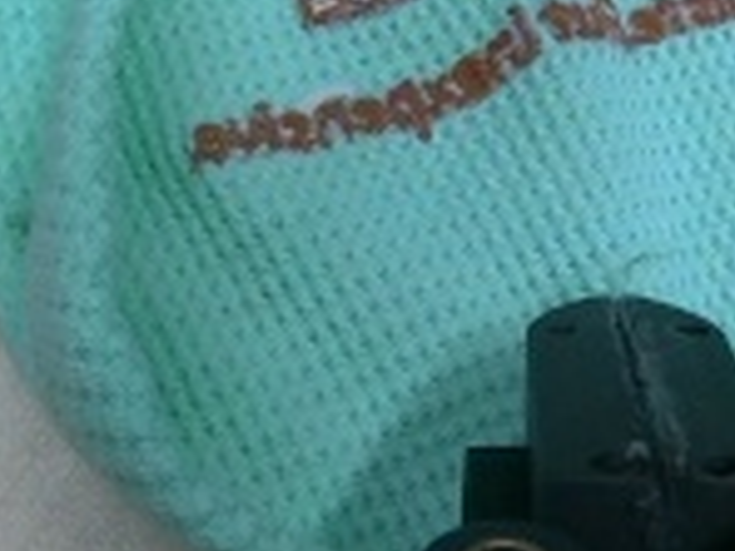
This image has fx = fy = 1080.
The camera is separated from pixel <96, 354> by 4.4 inches.
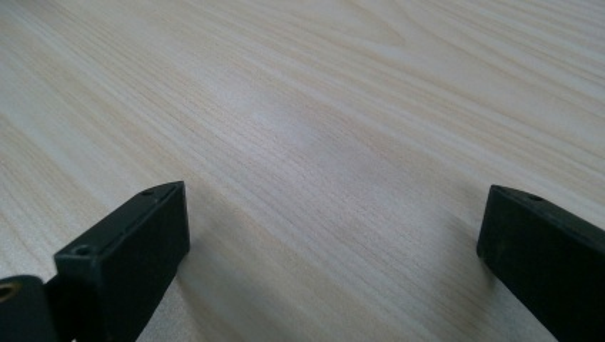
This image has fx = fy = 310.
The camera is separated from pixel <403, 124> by 4.7 inches.
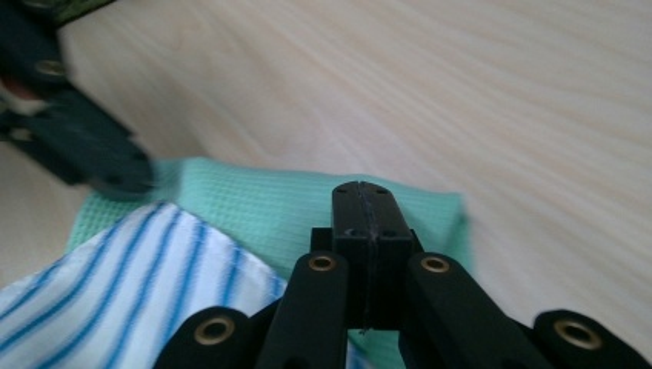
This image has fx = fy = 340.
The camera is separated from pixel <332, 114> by 6.7 inches.
